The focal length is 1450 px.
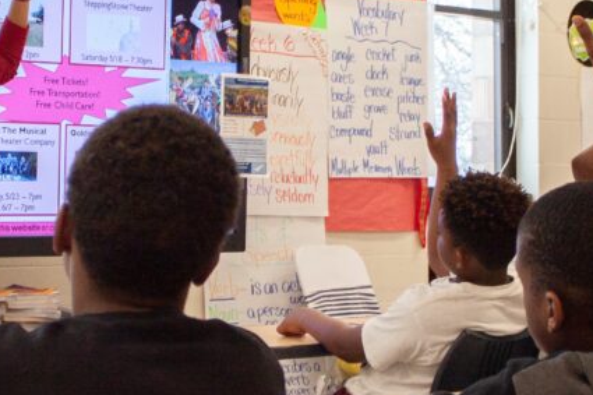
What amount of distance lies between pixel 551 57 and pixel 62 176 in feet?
9.30

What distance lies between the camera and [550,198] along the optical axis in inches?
70.0

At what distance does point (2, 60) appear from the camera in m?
3.91

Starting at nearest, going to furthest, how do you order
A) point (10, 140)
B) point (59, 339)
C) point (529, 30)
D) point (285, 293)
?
point (59, 339), point (10, 140), point (285, 293), point (529, 30)

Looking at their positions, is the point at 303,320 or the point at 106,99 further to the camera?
the point at 106,99

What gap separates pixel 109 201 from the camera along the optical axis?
139cm

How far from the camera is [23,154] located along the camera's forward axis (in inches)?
188

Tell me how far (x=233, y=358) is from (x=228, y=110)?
4075mm

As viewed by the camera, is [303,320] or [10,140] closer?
[303,320]

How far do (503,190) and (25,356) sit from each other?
1636mm

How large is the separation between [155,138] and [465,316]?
145 centimetres

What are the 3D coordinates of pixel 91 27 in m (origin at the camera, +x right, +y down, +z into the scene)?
(-0.70, -0.58, 4.93)

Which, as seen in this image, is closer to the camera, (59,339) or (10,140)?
(59,339)

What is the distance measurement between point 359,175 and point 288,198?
421 mm

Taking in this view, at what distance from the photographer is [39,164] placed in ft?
15.8

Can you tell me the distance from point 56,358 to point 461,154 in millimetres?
5477

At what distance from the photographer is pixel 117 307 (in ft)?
4.67

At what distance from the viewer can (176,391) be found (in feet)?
4.40

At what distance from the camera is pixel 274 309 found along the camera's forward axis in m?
5.68

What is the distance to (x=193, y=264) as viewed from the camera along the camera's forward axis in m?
1.42

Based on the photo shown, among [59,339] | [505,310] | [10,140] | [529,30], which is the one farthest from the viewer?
[529,30]

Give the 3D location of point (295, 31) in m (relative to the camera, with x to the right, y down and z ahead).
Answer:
(-0.01, -0.66, 5.80)

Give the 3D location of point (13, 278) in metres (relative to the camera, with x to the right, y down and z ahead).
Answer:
(-0.98, 0.28, 4.97)
